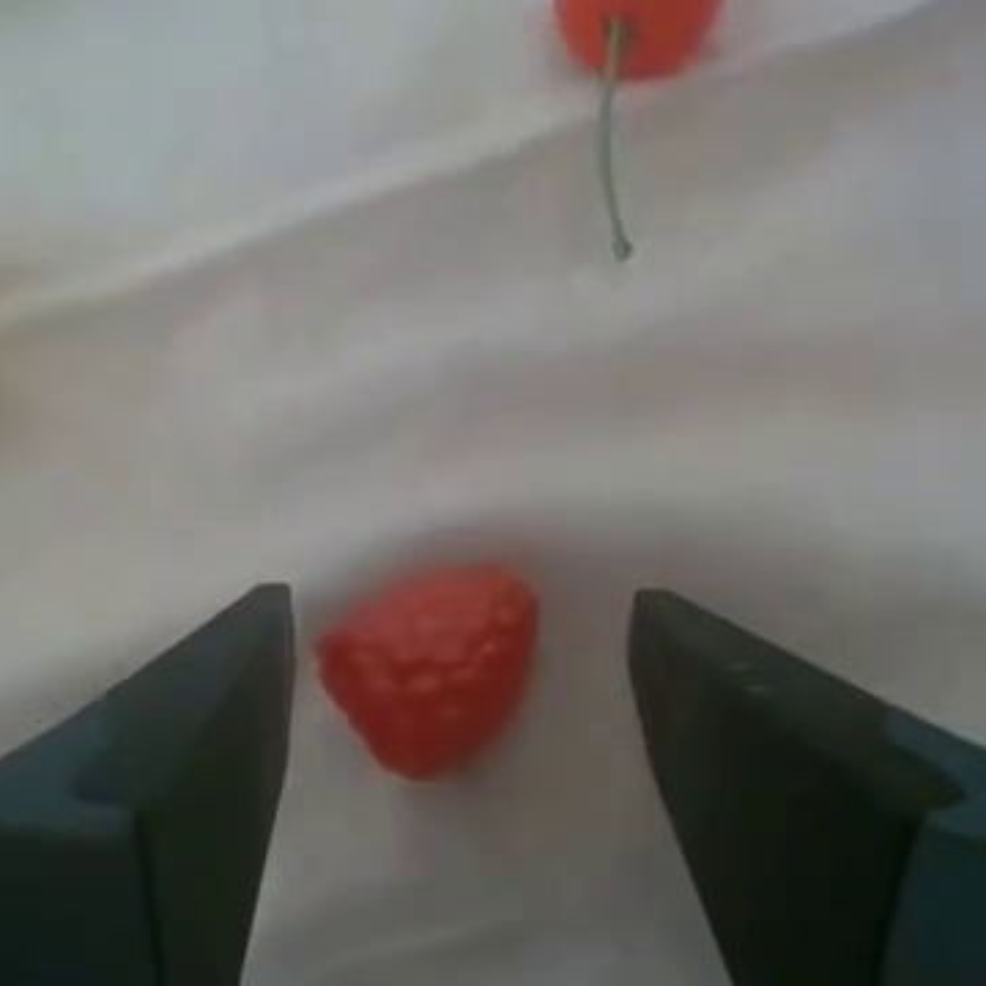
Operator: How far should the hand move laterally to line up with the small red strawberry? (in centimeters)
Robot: left by 0.5cm
